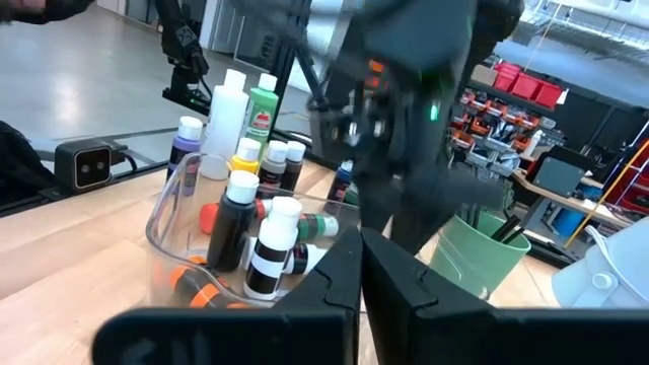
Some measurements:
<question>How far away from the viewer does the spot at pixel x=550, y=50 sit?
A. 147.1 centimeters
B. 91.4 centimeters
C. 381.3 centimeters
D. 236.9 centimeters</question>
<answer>C</answer>
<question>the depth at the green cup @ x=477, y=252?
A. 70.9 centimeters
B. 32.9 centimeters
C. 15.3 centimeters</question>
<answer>B</answer>
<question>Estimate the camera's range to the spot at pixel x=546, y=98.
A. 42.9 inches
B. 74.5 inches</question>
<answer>B</answer>
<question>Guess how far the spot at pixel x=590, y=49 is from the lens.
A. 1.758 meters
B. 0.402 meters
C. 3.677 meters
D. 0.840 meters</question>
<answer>C</answer>
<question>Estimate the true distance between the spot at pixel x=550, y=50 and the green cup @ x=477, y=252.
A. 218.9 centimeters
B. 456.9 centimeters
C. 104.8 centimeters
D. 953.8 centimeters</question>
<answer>B</answer>
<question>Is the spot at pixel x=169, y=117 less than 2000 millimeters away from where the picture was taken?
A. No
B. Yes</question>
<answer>A</answer>
